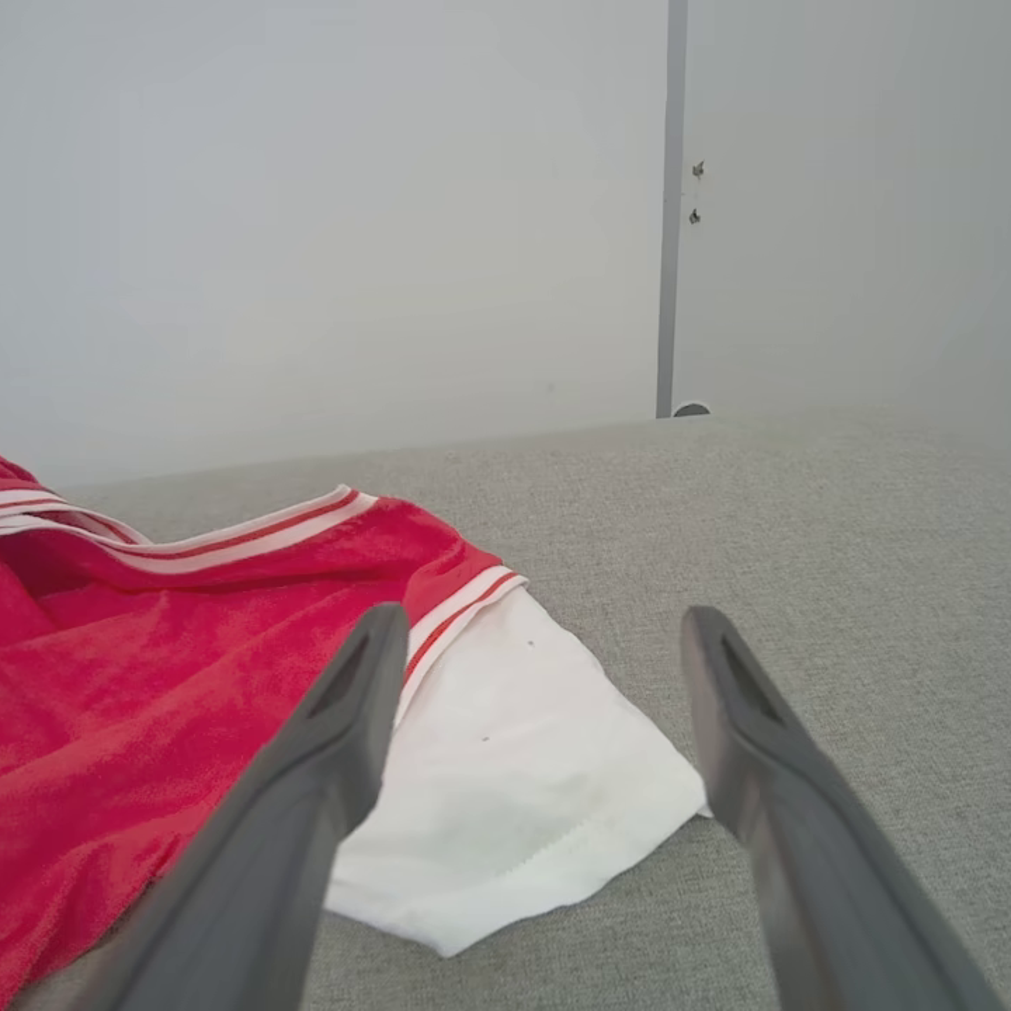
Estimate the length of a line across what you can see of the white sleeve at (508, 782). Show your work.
Actual size: about 10.1 cm
Edges: (355, 919), (615, 688)
Apparent size = sqrt((615 - 355)^2 + (919 - 688)^2) = 348 px
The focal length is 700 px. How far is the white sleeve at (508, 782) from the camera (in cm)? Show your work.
Distance = focal length * actual size / apparent size = 700 * 10.1 / 348 = 20.3 cm
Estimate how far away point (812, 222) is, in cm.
62.6
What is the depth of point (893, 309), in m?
0.682
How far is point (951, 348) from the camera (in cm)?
71.3
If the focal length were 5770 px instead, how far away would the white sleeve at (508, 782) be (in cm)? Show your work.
Distance = focal length * actual size / apparent size = 5770 * 10.1 / 348 = 167.5 cm
